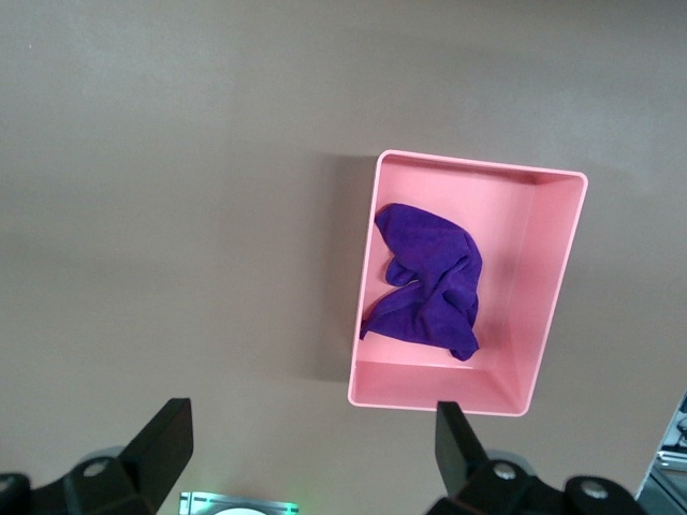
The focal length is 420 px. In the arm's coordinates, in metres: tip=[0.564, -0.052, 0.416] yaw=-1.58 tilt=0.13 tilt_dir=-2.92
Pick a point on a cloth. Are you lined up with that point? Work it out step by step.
Cloth: pixel (435, 267)
Where the gripper would land: (325, 228)
Error right in the picture ≈ 0.140 m
Error up in the picture ≈ -0.045 m
Picture right, in the arm's axes = (cos(yaw), sin(yaw)) = (cos(-1.58), sin(-1.58)) = (-0.009, -1.000)
Picture up, in the arm's axes = (-sin(yaw), cos(yaw)) = (1.000, -0.009)
Move = error right * picture right + error up * picture up = 0.140 * (-0.009, -1.000) + (-0.045) * (1.000, -0.009) = (-0.046, -0.140) m
Goal = tip + move = (0.564, -0.052) + (-0.046, -0.140) = (0.518, -0.192) m
Distance to move = sqrt((-0.046)^2 + (-0.140)^2) = 0.147 m
Lined up (within 0.02 m)? 0.147 >= 0.02, so no
